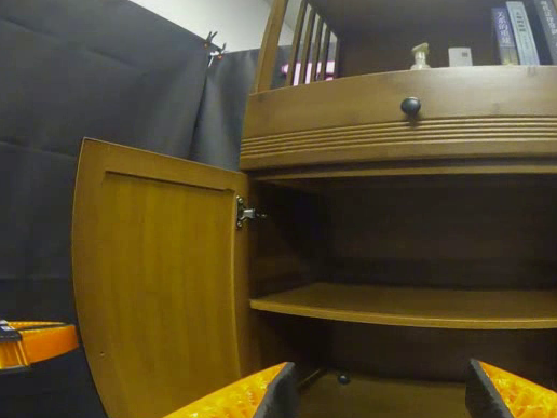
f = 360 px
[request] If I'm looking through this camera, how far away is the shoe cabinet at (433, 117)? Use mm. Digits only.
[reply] 391
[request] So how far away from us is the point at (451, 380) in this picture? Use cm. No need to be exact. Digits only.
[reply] 66
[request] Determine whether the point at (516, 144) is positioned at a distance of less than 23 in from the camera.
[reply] yes
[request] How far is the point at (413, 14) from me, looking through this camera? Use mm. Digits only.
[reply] 696
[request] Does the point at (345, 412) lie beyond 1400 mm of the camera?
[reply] no
